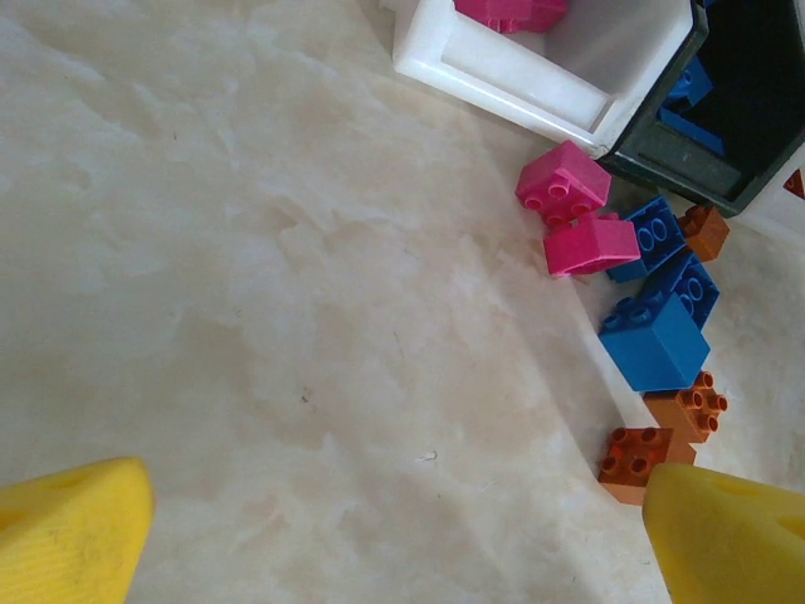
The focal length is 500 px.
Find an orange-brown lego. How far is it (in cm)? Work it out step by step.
Pixel: (688, 412)
Opposite edges: (681, 391), (702, 442)
Span in the image = √((702 − 681)² + (442 − 391)²) = 55 px
Real span ≈ 3.0 cm
Distance = focal length × real span / span in the image = 500 × 3.0 / 55 = 27.3 cm
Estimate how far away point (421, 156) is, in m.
0.229
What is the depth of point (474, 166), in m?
0.245
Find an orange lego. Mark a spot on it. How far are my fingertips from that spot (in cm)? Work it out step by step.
Where the fingertips would meet: pixel (398, 486), depth ≈ 9.4 cm
Orange lego: pixel (635, 452), depth ≈ 23.4 cm
Forward = object depth − fingertip depth = 23.4 − 9.4 = 14.0 cm
Right of the fingertips ≈ 11.4 cm
Down from the fingertips ≈ 3.5 cm
Distance = √(forward² + right² + down²) = √(14.0² + 11.4² + 3.5²) = 18.4 cm
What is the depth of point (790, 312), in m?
0.377
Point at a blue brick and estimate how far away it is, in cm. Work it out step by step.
Pixel: (649, 334)
Opposite edges: (627, 298), (683, 388)
Span in the image = √((683 − 627)² + (388 − 298)²) = 106 px
Real span ≈ 5.2 cm
Distance = focal length × real span / span in the image = 500 × 5.2 / 106 = 24.5 cm
